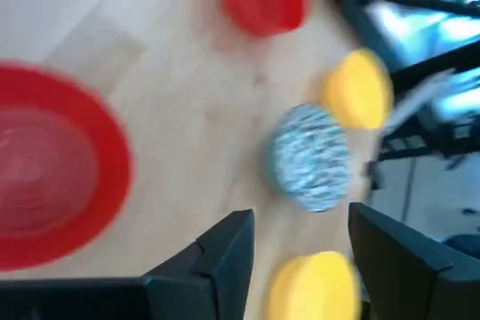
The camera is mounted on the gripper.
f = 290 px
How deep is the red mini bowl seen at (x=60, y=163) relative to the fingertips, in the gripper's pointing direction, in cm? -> 9.7 centimeters
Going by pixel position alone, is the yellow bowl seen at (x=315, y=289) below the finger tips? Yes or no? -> yes
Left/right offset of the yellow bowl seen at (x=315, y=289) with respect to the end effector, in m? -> right: 0.042 meters
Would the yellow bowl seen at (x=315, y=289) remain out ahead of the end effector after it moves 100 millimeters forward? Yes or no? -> yes
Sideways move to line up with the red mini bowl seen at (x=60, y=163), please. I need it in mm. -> left: 164 millimeters
